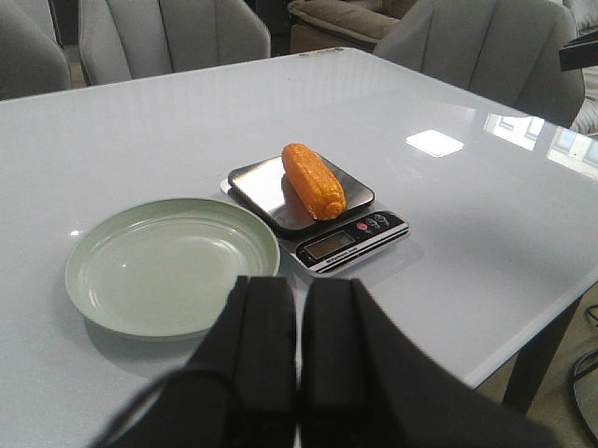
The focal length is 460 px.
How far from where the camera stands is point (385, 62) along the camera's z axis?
1.102m

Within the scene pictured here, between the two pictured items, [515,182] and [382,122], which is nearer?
[515,182]

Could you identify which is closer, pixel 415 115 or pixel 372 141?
pixel 372 141

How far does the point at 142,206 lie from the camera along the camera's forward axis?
0.507m

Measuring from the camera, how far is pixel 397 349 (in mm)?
80

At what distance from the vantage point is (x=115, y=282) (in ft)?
1.430

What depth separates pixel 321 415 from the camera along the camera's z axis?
75 mm

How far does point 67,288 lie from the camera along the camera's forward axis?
0.398 m

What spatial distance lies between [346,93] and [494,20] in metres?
0.452

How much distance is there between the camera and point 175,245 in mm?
489

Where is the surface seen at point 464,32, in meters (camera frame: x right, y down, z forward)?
(0.399, -0.414, 1.116)

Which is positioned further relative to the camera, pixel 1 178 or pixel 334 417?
pixel 1 178

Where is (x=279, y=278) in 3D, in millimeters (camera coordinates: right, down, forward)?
(-5, 18, 109)

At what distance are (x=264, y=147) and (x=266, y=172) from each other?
5.86 inches

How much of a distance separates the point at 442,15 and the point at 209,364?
1203mm

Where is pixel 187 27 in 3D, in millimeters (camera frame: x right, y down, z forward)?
(-295, -462, 1211)

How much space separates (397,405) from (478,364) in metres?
0.380

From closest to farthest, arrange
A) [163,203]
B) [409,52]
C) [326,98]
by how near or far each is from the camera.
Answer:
[163,203] → [326,98] → [409,52]

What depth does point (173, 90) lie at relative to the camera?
875mm

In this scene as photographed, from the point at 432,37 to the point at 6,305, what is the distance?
1.073 m

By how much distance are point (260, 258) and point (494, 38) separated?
92.0 cm

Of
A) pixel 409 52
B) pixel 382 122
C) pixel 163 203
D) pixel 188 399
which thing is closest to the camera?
pixel 188 399

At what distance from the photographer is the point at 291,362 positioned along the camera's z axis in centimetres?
8.2
